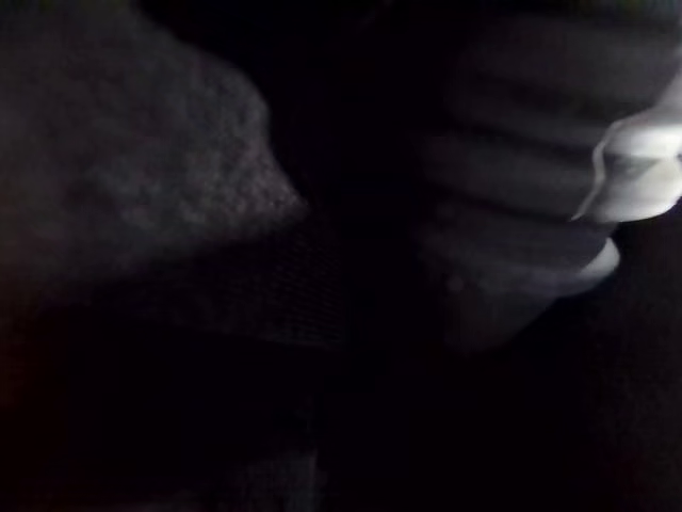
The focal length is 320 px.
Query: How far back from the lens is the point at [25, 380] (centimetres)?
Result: Maybe 7.6 centimetres.
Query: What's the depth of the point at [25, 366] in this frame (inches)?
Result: 3.0 inches, roughly.
